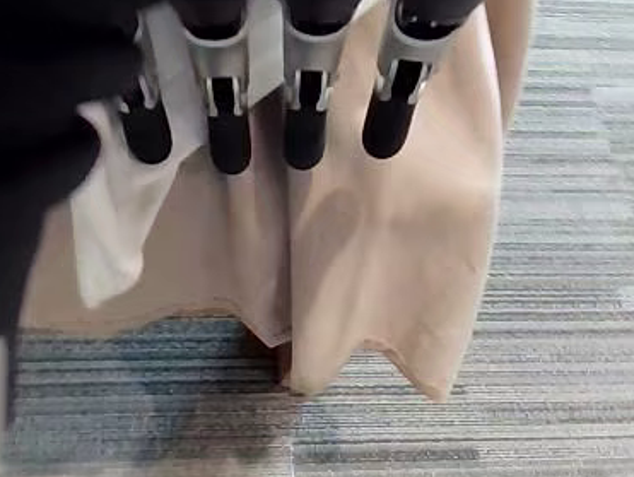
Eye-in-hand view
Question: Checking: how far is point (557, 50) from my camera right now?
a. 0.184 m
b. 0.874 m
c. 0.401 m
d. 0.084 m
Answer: b. 0.874 m

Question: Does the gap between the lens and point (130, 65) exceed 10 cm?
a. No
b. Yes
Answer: a. No

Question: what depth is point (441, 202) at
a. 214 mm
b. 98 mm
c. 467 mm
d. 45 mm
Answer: a. 214 mm

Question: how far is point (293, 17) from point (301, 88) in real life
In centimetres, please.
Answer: 2.6 cm

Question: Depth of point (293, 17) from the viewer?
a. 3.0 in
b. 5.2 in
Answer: b. 5.2 in

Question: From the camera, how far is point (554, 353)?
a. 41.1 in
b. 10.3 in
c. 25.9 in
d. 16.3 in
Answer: c. 25.9 in

